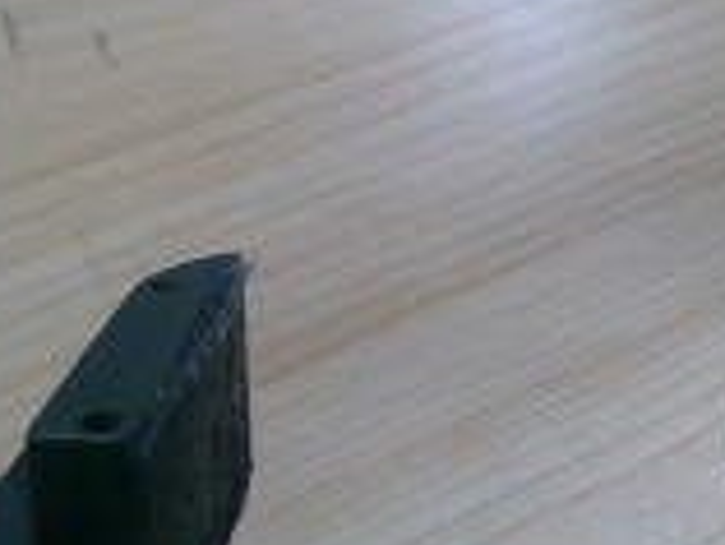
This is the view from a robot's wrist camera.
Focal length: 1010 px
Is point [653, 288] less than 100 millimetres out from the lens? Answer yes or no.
No.
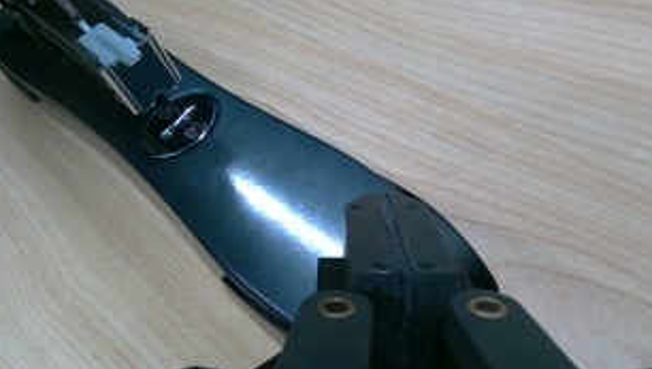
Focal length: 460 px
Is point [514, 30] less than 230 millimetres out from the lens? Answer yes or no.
Yes.
